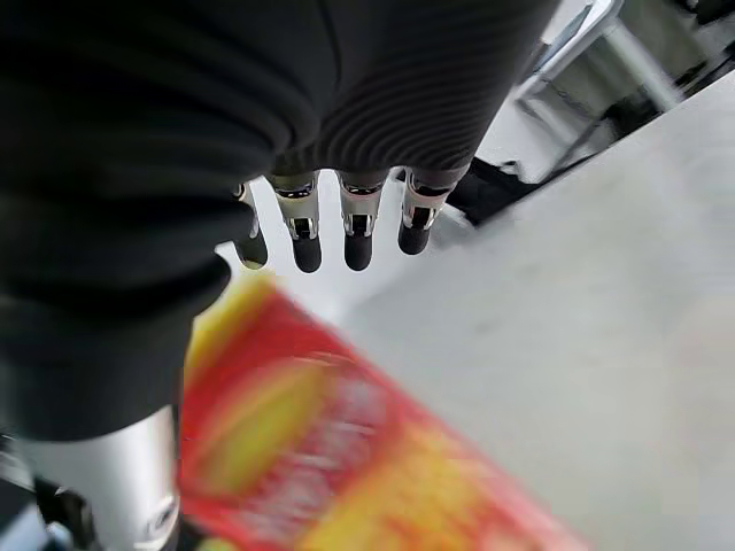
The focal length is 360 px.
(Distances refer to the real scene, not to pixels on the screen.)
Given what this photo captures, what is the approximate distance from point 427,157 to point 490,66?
0.031 meters

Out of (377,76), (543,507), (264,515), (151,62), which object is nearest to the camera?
(151,62)

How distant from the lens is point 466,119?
7.7 cm

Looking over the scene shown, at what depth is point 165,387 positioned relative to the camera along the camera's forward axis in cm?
6.3

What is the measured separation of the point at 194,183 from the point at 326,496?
13.2 centimetres

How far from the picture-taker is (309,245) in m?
0.177

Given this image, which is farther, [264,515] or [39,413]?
[264,515]

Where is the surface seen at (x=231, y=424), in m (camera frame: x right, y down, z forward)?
(-0.048, 0.052, 0.145)

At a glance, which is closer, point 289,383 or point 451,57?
point 451,57

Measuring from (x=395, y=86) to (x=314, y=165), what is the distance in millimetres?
30

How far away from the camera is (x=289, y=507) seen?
0.138 m

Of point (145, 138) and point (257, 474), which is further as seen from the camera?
point (257, 474)

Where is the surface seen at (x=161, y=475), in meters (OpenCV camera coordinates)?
(-0.036, 0.034, 0.069)

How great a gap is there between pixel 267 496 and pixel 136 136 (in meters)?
0.136

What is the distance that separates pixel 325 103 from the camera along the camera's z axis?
0.202 feet

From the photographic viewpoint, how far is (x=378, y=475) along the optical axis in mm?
148

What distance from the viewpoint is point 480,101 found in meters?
0.072

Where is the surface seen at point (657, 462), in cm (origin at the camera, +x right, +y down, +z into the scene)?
(18.8, 10.4, 22.2)

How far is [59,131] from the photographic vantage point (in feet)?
0.134

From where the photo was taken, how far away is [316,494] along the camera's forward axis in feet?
0.464

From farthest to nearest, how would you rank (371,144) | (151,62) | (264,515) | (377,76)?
(264,515), (371,144), (377,76), (151,62)
